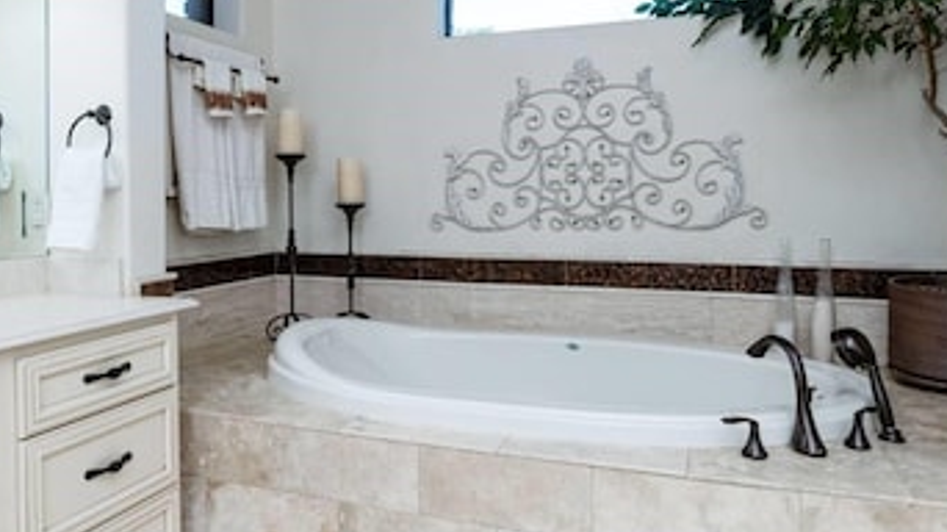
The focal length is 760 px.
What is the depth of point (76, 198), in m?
2.04
